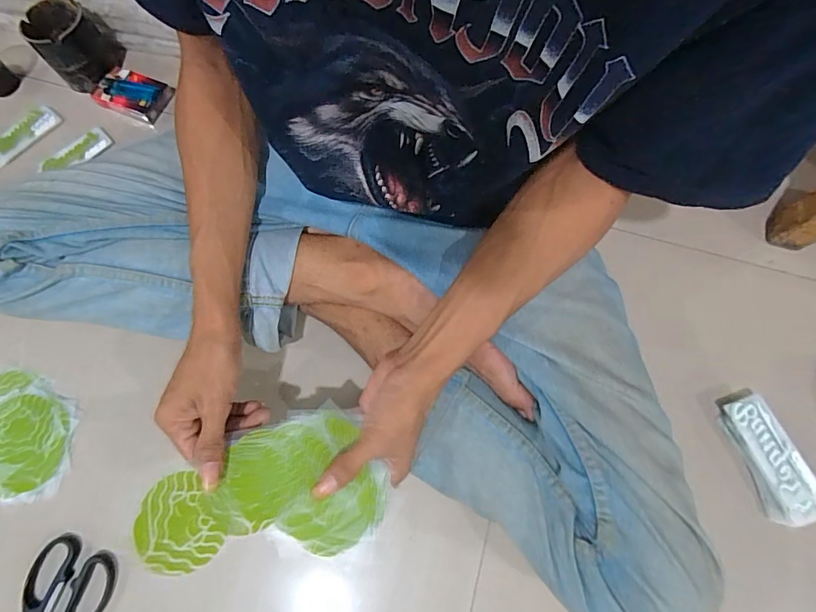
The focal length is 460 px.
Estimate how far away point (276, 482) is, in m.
0.361
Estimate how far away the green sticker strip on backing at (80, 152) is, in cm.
61.9
